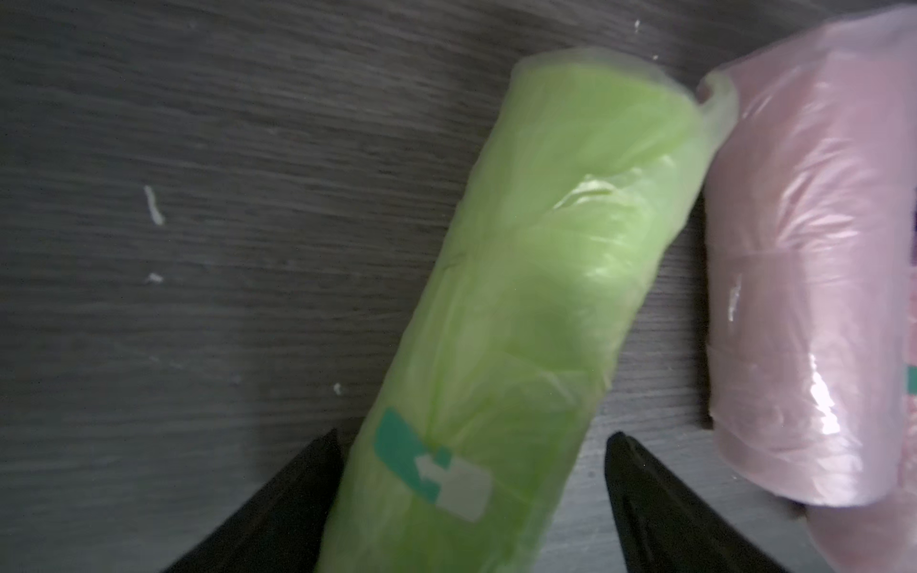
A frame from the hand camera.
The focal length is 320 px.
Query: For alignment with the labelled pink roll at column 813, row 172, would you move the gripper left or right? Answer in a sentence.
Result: For alignment with the labelled pink roll at column 813, row 172, the direction of travel is right.
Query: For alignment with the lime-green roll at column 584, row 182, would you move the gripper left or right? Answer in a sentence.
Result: For alignment with the lime-green roll at column 584, row 182, the direction of travel is right.
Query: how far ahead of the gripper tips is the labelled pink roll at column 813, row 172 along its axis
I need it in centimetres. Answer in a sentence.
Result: Along the gripper's pointing direction, the labelled pink roll at column 813, row 172 lies ahead of the fingertips by 2.8 cm.
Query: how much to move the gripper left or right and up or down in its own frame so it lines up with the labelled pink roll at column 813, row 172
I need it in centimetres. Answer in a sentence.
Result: The in-plane displacement from the gripper axis to the labelled pink roll at column 813, row 172 amounts to 9.5 cm right and 7.2 cm up.
